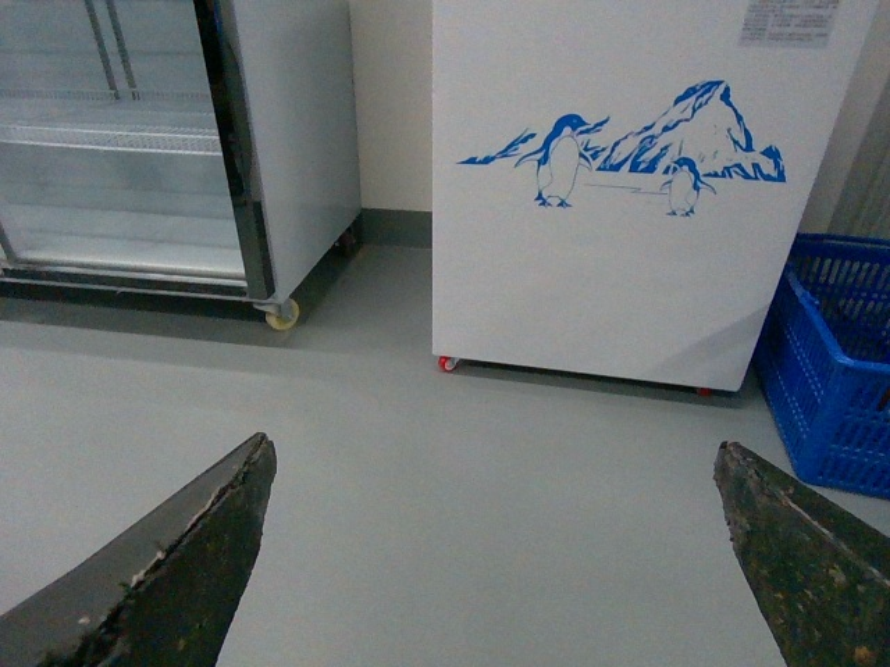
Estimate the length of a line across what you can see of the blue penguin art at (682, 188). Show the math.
True size ≈ 5.9 cm
Edge pixels: (669, 170), (694, 205)
Apparent size = √((694 - 669)² + (205 - 170)²) = 43 px
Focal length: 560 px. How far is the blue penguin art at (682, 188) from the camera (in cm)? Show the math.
Distance = focal length × true size / apparent size = 560 × 5.9 / 43 = 76.8 cm
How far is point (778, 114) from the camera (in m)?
0.652
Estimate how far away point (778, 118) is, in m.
0.654
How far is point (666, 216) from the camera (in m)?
0.752
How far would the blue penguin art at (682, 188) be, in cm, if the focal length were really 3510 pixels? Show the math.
Distance = focal length × true size / apparent size = 3510 × 5.9 / 43 = 481.6 cm
